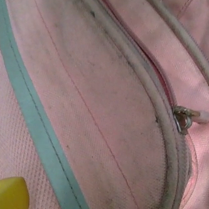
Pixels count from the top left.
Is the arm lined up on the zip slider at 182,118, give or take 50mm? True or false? true
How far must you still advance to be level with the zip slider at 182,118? 0.021m
